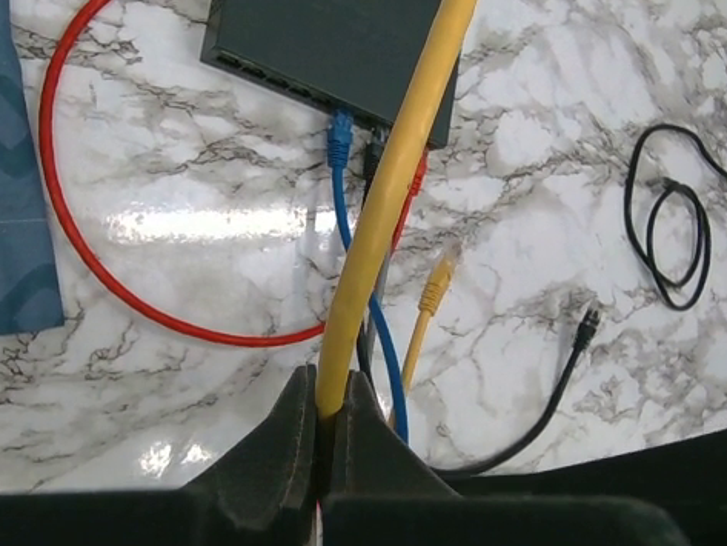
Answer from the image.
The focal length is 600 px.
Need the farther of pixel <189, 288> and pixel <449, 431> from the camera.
pixel <449, 431>
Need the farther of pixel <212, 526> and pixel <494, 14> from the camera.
pixel <494, 14>
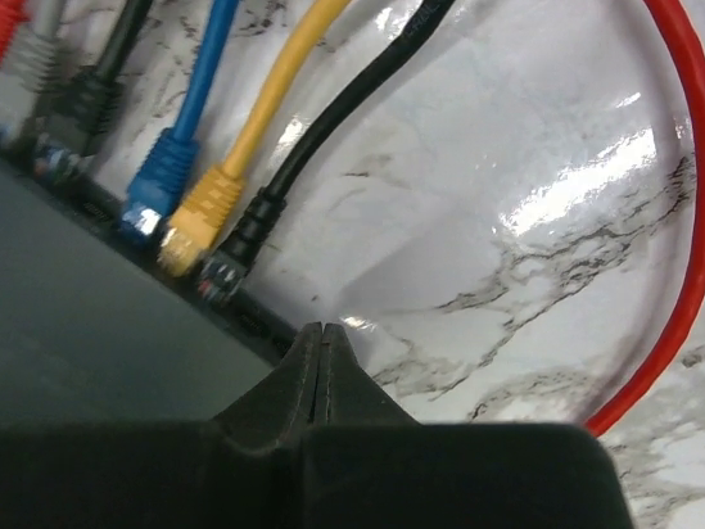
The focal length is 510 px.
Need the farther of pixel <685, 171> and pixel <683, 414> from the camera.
pixel <683, 414>
